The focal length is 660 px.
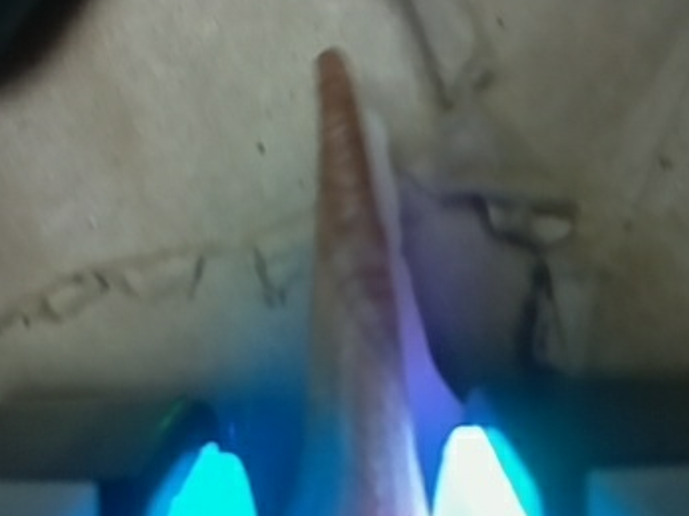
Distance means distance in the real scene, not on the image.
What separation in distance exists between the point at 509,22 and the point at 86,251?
50mm

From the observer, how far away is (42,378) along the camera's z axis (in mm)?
70

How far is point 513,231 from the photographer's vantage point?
0.228 feet

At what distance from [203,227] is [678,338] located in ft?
0.173

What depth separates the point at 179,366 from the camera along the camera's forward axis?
7.0cm

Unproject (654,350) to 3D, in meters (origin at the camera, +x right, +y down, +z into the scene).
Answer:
(0.034, 0.010, 0.073)

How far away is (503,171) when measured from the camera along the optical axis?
6.8cm

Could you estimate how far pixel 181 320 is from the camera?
0.070m

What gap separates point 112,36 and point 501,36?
0.132 feet

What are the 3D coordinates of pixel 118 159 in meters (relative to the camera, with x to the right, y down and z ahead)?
(-0.024, -0.010, 0.068)

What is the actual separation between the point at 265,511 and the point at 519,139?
48 mm

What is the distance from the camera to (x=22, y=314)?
0.069 metres

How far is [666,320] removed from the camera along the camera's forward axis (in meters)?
0.072

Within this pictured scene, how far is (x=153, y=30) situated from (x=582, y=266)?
0.052 m

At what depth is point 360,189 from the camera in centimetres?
6.6

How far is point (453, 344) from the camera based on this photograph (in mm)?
71

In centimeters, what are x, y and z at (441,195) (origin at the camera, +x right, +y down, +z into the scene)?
(1.0, -0.6, 6.9)

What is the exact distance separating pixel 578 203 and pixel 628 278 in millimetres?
10
